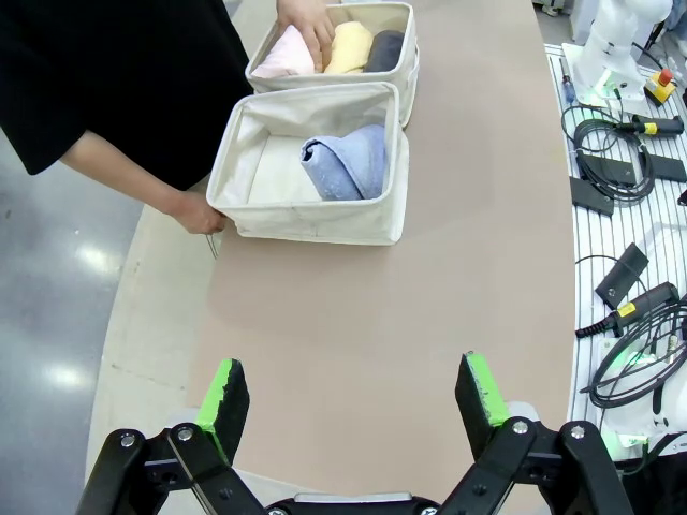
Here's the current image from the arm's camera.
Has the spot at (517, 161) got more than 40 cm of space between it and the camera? yep
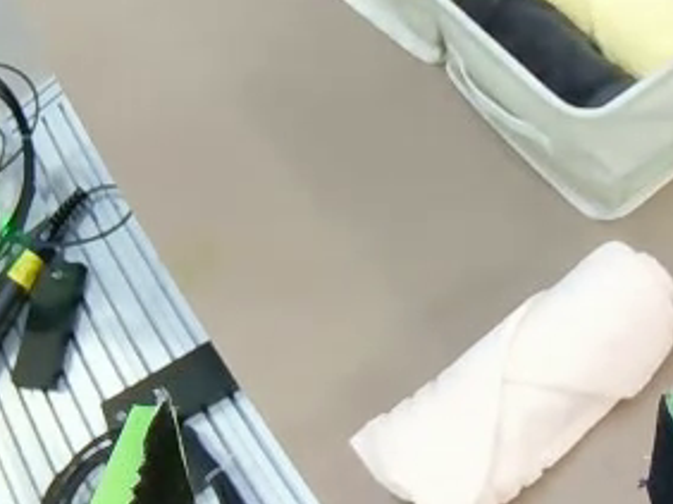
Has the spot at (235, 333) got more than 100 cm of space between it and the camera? nope
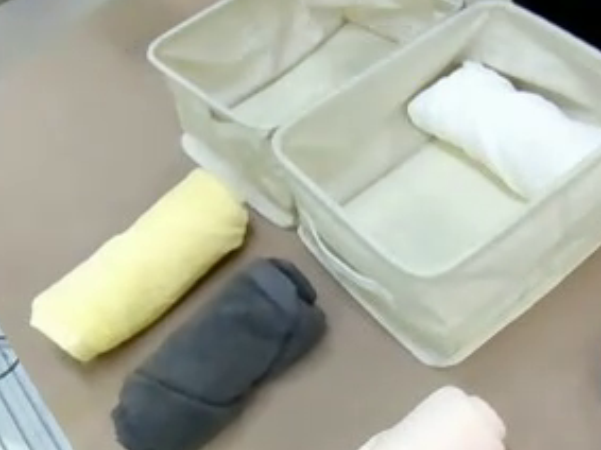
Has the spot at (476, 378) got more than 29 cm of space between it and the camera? yep
